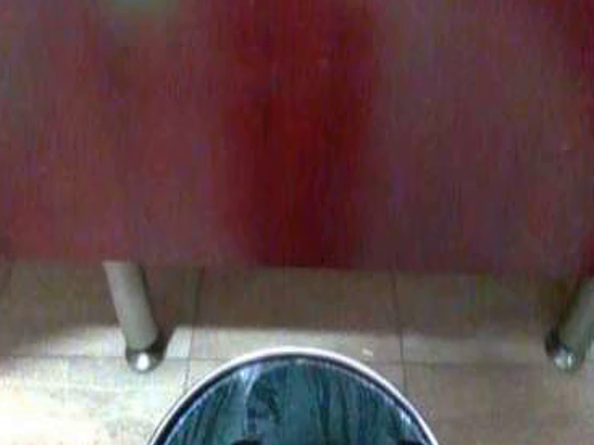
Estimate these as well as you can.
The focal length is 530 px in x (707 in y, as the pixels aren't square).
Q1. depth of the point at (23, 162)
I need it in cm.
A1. ~50.3 cm

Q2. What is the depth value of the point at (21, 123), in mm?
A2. ~480 mm

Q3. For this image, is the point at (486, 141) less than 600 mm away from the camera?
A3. Yes

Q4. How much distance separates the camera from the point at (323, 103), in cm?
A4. ~47.0 cm

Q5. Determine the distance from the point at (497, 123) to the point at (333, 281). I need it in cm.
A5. ~39.0 cm

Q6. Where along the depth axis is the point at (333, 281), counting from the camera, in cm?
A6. ~82.3 cm

